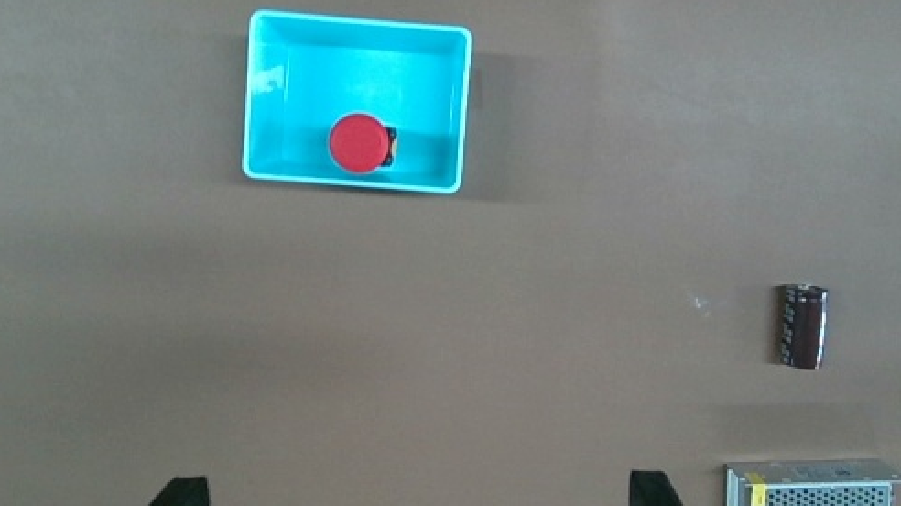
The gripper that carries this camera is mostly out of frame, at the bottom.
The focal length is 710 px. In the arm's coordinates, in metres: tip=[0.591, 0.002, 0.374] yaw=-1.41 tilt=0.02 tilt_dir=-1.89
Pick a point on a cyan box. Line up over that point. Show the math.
Cyan box: pixel (356, 22)
Going straight down, the gripper lands at: (445, 254)
Gap right in the image ≈ -0.055 m
Gap up in the image ≈ 0.163 m
Image right, in the arm's axes = (cos(yaw), sin(yaw)) = (cos(-1.41), sin(-1.41)) = (0.160, -0.987)
Image up, in the arm's axes = (-sin(yaw), cos(yaw)) = (0.987, 0.160)
Move = gap right × image right + gap up × image up = -0.055 × (0.160, -0.987) + 0.163 × (0.987, 0.160) = (0.152, 0.080) m
Target = tip + move = (0.591, 0.002) + (0.152, 0.080) = (0.743, 0.082) m
Length of the move = √(0.152² + 0.080²) = 0.172 m
Already lined up (within 0.02 m)? 0.172 ≥ 0.02, so no
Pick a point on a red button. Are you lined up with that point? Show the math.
Red button: pixel (359, 142)
Going straight down, the gripper lands at: (445, 254)
Gap right in the image ≈ -0.053 m
Gap up in the image ≈ 0.086 m
Image right, in the arm's axes = (cos(yaw), sin(yaw)) = (cos(-1.41), sin(-1.41)) = (0.160, -0.987)
Image up, in the arm's axes = (-sin(yaw), cos(yaw)) = (0.987, 0.160)
Move = gap right × image right + gap up × image up = -0.053 × (0.160, -0.987) + 0.086 × (0.987, 0.160) = (0.076, 0.066) m
Target = tip + move = (0.591, 0.002) + (0.076, 0.066) = (0.667, 0.068) m
Length of the move = √(0.076² + 0.066²) = 0.101 m
Lined up (within 0.02 m)? 0.101 ≥ 0.02, so no
